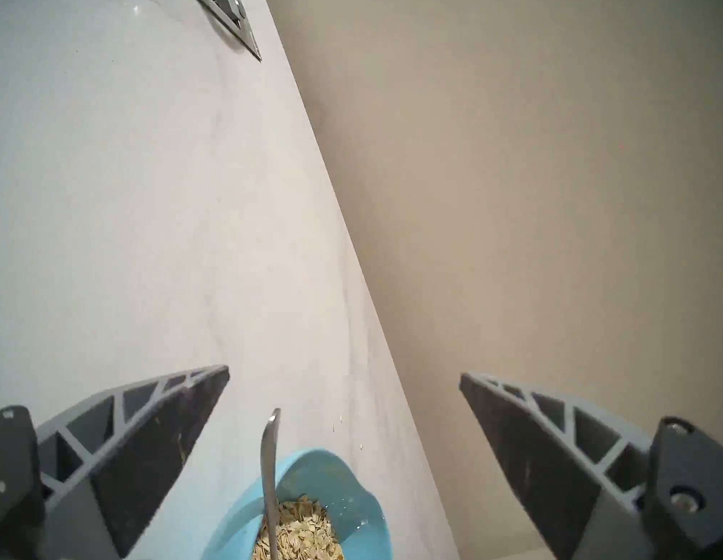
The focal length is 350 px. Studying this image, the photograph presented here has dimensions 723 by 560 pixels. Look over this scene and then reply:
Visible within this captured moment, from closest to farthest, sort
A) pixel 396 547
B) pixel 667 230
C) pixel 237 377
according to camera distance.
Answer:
pixel 237 377
pixel 396 547
pixel 667 230

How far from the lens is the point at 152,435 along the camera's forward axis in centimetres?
7.0

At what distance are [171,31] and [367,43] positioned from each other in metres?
0.736

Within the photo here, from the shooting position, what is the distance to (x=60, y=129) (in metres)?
0.140

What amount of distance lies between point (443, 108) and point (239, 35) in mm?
585

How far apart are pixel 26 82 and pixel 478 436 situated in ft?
4.086

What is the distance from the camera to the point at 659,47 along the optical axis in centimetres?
75.9

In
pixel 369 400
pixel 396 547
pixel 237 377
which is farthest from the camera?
pixel 369 400

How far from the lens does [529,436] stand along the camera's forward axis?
0.251 ft

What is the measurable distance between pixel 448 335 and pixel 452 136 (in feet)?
1.802

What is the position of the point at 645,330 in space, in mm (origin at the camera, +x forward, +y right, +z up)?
(948, 839, -148)

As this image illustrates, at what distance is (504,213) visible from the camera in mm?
926

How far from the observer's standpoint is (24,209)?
11.5cm

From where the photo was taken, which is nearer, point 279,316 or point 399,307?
point 279,316

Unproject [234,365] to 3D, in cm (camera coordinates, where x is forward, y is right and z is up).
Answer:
(23.4, -8.7, -5.9)

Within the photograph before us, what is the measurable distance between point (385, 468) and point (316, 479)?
12.91 inches

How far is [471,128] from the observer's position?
0.887 m

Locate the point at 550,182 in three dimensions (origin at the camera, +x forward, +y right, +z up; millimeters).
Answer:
(893, 500, 257)

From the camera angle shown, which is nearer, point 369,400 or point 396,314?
point 369,400

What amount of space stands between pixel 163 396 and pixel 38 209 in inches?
4.49

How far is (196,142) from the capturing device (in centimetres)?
27.4

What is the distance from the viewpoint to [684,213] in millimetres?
857

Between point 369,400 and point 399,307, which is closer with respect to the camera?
point 369,400
